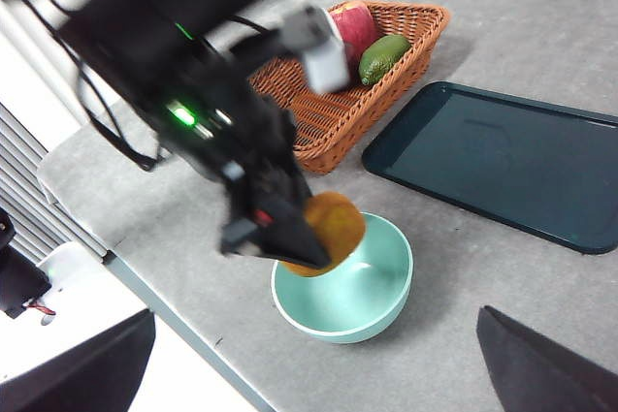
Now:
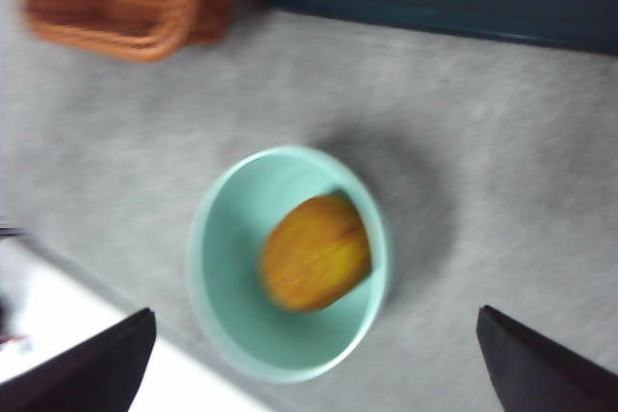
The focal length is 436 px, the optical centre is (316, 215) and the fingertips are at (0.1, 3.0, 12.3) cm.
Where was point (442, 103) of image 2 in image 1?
[453, 238]
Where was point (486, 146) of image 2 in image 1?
[474, 266]
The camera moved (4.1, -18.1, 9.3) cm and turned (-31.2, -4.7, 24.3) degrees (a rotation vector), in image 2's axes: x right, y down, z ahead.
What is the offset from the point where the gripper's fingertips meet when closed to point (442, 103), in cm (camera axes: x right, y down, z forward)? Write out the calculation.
Match in image 1: (453, 238)
Lens distortion: small
Corrected for the turn = (453, 238) rotated by (31.2, 4.7, -24.3) degrees = (461, -100)
Parallax in y = -100 - 103 = -203 px
Pixels from centre = -100 - 215 = -315 px
Depth = (focal length * move down - pixels from centre * move ahead) / parallax = (436 * (-18.1) - (-315) * 9.3) / (-203) = (-7891.6 - (-2929.5)) / (-203) = -4962.1 / (-203) = 24.4 cm
Right of the camera = (x - centre x) * depth / focal length = (442 - 316) * 24.4 / 436 = 7.1 cm
Down from the camera = (y - centre y) * depth / focal length = (103 - 215) * 24.4 / 436 = -6.3 cm
Offset = (right, down, depth) - fingertips = (7.1, -6.3, 24.4) - (0.1, 3.0, 12.3) = (7.0, -9.3, 12.1) cm
Between the fingers? no
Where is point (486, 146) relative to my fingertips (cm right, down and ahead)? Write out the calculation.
Match in image 1: (474, 266)
Lens distortion: small
Corrected for the turn = (474, 266) rotated by (31.2, 4.7, -24.3) degrees = (493, -76)
Parallax in y = -76 - 146 = -222 px
Pixels from centre = -76 - 215 = -291 px
Depth = (focal length * move down - pixels from centre * move ahead) / parallax = (436 * (-18.1) - (-291) * 9.3) / (-222) = (-7891.6 - (-2706.3)) / (-222) = -5185.3 / (-222) = 23.4 cm
Right of the camera = (x - centre x) * depth / focal length = (486 - 316) * 23.4 / 436 = 9.1 cm
Down from the camera = (y - centre y) * depth / focal length = (146 - 215) * 23.4 / 436 = -3.7 cm
Offset = (right, down, depth) - fingertips = (9.1, -3.7, 23.4) - (0.1, 3.0, 12.3) = (9.0, -6.7, 11.1) cm
Between the fingers? no
